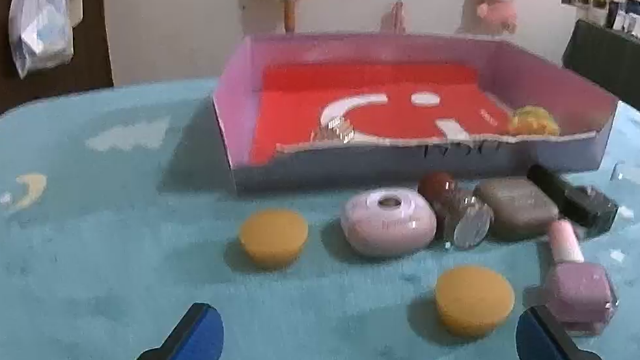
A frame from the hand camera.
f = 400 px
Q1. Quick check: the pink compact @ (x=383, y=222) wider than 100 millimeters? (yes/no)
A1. no

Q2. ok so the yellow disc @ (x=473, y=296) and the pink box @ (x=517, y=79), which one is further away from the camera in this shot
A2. The more distant is the pink box.

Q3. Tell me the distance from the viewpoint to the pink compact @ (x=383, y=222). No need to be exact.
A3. Close to 21 centimeters.

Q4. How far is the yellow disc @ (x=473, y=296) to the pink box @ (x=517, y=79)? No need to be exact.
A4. Straight line: 34 centimeters.

